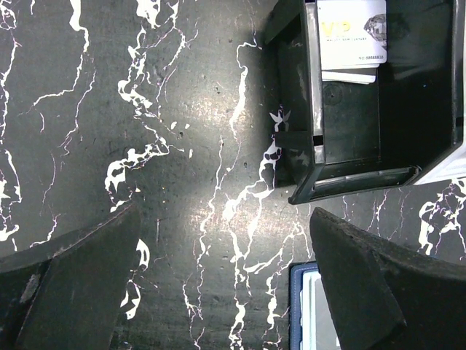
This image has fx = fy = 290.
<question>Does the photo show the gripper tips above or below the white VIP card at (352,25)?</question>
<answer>below</answer>
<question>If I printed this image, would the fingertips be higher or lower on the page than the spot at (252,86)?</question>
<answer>lower</answer>
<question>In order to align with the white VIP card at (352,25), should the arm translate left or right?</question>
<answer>right</answer>
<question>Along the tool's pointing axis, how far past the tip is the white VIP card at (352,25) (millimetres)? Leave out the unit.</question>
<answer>179</answer>
